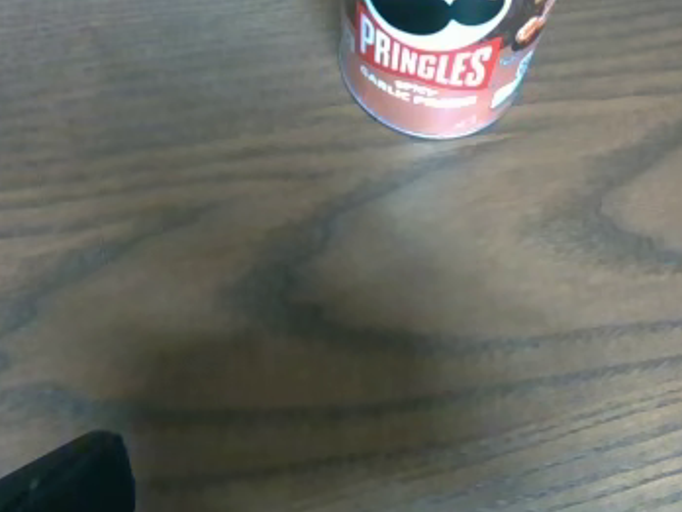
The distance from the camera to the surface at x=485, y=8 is 16.3 cm.
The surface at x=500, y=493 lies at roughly 18.4 cm from the camera.
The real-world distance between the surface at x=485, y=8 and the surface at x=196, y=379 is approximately 13.4 cm.
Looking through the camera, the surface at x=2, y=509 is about 7.5 cm away.
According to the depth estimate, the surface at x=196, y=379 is 19.6 cm from the camera.
